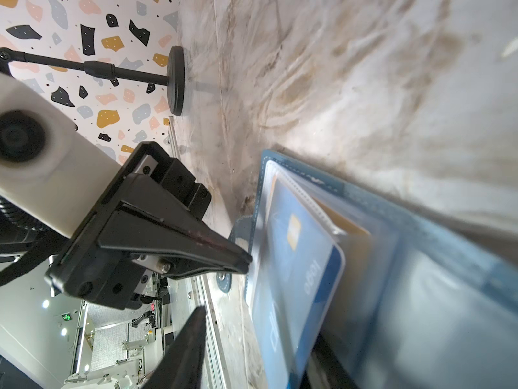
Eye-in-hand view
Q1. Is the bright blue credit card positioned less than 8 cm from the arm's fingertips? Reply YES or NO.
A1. YES

